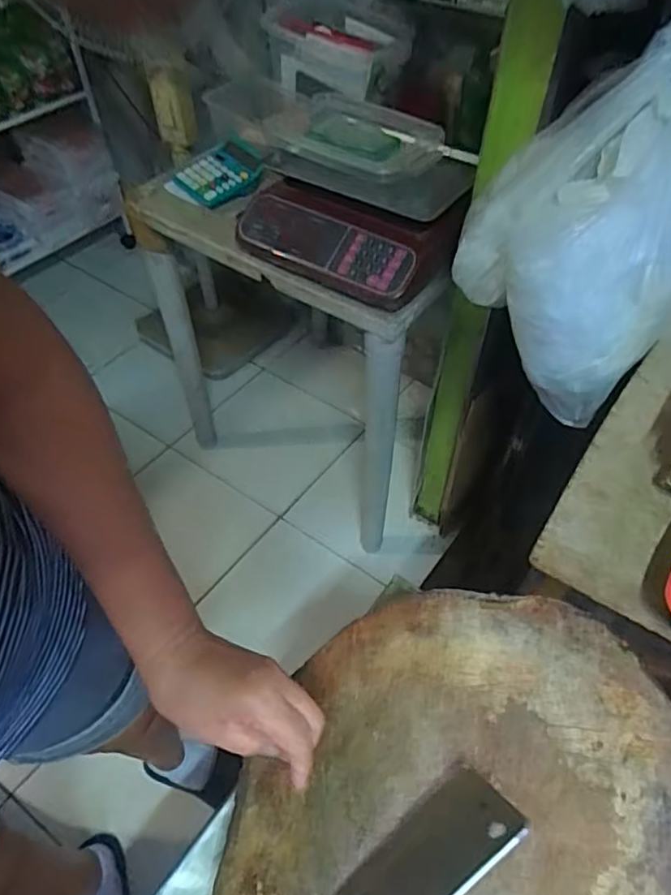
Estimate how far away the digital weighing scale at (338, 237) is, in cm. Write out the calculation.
Edges: (234, 235), (464, 217)
True size ~ 38.4 cm
Size in the image = sqrt((464 - 234)**2 + (235 - 217)**2) = 231 px
Focal length ~ 590 px
Distance from the camera = focal length * true size / size in the image = 590 * 38.4 / 231 = 98.1 cm
